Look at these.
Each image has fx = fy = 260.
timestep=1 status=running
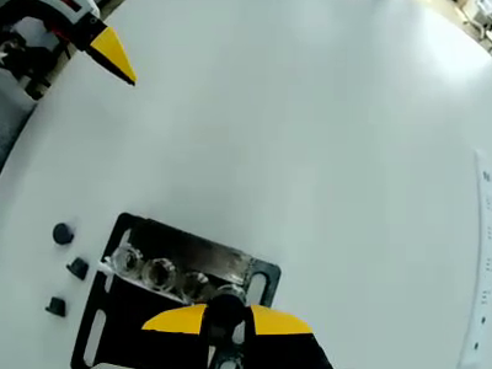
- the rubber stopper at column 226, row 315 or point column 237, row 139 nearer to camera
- the rubber stopper at column 226, row 315
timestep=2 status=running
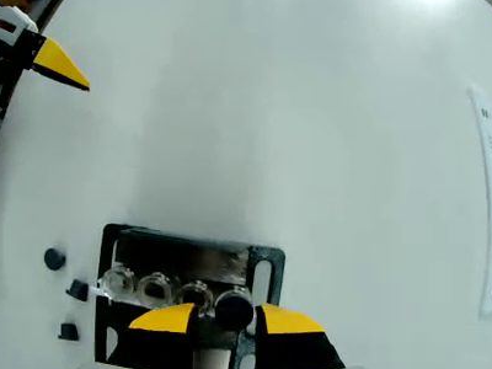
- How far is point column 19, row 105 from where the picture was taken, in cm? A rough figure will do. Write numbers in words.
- twenty centimetres
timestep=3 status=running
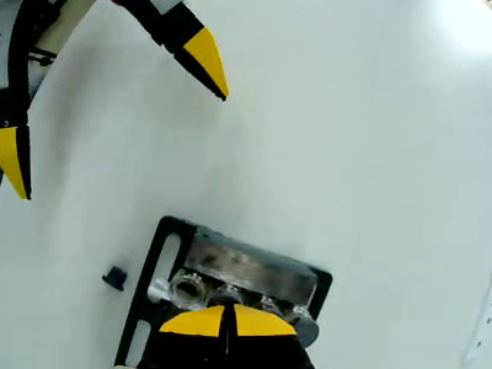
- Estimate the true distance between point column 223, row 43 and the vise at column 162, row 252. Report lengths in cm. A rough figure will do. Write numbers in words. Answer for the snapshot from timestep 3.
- eighteen centimetres
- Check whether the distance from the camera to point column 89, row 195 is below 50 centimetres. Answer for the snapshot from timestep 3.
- yes
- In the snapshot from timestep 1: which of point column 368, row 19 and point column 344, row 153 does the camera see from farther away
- point column 368, row 19
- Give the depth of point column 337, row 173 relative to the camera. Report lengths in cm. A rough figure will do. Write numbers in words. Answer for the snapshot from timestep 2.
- twenty-one centimetres
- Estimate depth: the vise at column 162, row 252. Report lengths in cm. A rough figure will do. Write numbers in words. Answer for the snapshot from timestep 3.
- eighteen centimetres
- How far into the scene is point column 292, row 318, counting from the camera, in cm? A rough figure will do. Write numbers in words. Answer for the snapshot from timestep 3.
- thirteen centimetres
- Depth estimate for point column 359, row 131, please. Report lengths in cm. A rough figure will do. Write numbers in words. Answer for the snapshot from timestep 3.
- twenty-one centimetres
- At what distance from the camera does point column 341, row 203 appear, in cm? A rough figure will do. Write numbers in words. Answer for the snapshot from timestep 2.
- twenty centimetres
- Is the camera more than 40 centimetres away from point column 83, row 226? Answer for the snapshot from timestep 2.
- no
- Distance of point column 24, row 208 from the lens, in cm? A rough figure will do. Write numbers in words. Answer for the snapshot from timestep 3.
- seventeen centimetres
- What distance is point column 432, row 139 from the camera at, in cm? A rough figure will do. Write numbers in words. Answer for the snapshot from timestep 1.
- twenty-seven centimetres
